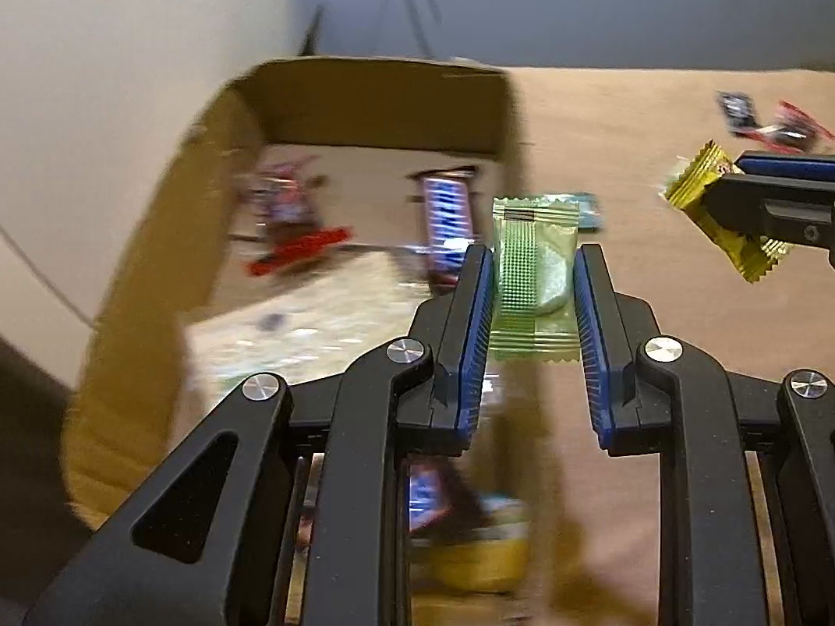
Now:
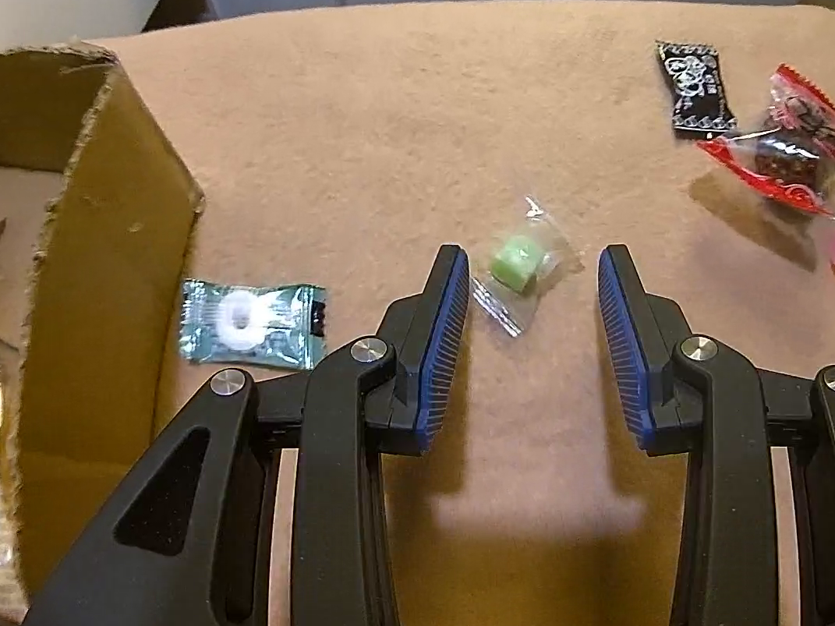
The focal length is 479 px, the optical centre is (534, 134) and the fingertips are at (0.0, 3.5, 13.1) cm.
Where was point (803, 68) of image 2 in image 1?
[794, 105]
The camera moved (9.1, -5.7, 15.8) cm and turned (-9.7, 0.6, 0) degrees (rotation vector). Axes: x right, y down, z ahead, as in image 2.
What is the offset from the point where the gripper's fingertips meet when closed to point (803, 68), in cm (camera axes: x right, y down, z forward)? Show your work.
Match in image 1: (794, 105)
Lens distortion: large, but it has little effect on this depth
Without the rotation = (794, 105) rotated by (9.7, -0.6, 0) degrees = (794, 22)
Shift in y = 22 - 68 = -46 px
Pixels from centre = 22 - 134 = -112 px
Depth = (focal length · move down - pixels from centre · move ahead) / shift = (479 · (-5.7) - (-112) · 15.8) / (-46) = (-2730.3 - (-1769.6)) / (-46) = -960.7 / (-46) = 20.9 cm
Right of the camera ≈ 13.3 cm
Down from the camera ≈ -3.2 cm
From the fingertips = (right, down, depth) - fingertips = (13.3, -3.2, 20.9) - (0.0, 3.5, 13.1) = (13.3, -6.7, 7.8) cm
If I closed now, would that point be between the fingertips? no
